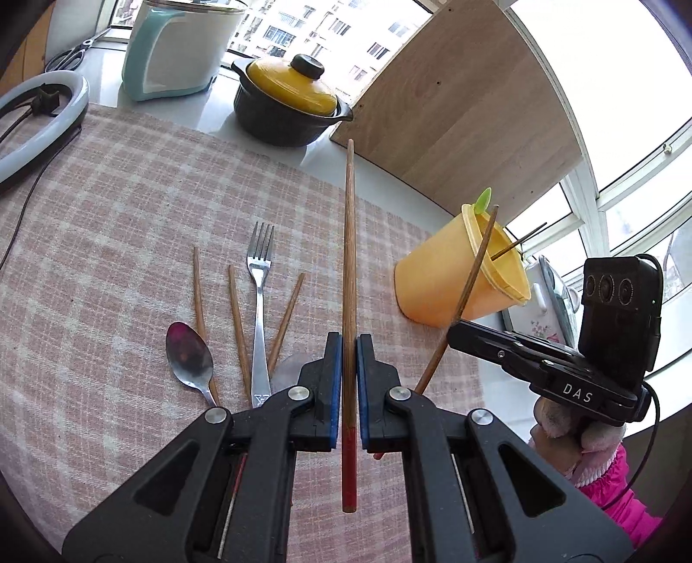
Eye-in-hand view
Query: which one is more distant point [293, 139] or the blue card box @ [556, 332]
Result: no blue card box visible
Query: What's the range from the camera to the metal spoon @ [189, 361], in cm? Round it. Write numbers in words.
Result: sixteen centimetres
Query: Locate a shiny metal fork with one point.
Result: [259, 295]
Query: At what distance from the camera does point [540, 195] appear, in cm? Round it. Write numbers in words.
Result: fifty-eight centimetres
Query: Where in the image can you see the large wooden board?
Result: [467, 108]
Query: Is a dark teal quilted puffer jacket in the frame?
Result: nope
